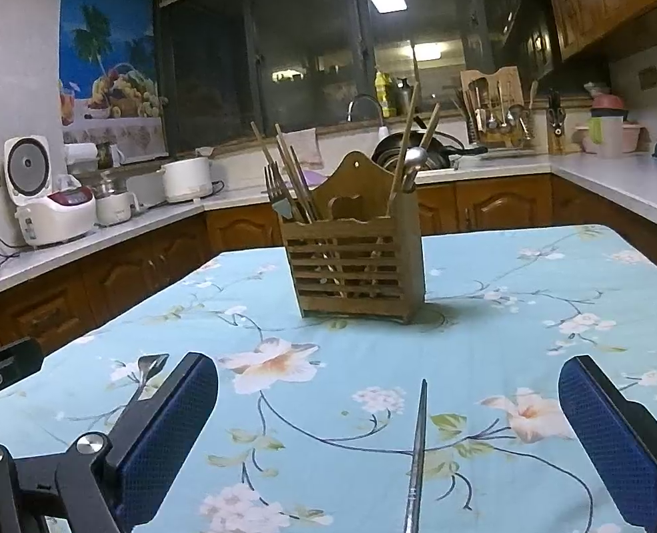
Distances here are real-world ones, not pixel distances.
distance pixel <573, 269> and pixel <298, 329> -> Estimated: 35.3 cm.
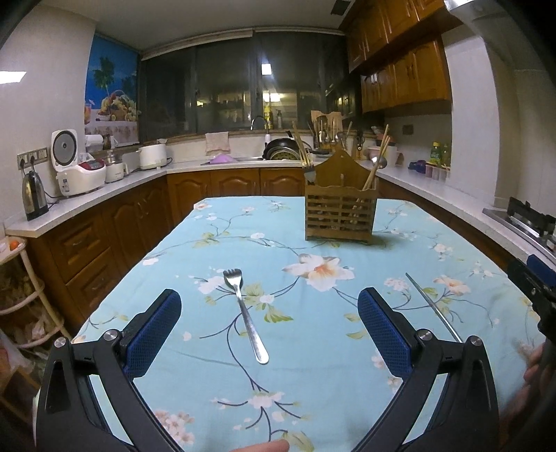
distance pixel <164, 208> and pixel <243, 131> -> Estimated: 97.3 cm.
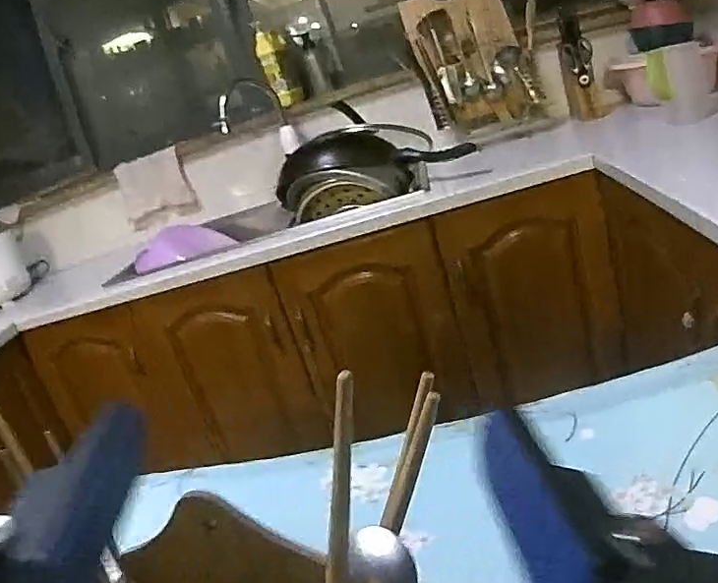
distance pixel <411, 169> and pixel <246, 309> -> Estimated: 48.3 cm.
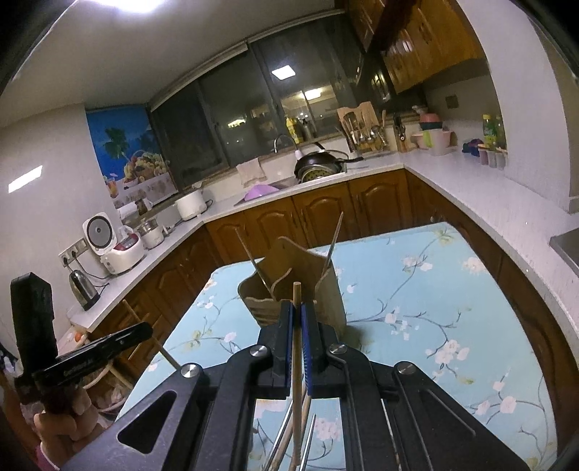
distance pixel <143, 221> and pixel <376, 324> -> Estimated: 161.1 cm.
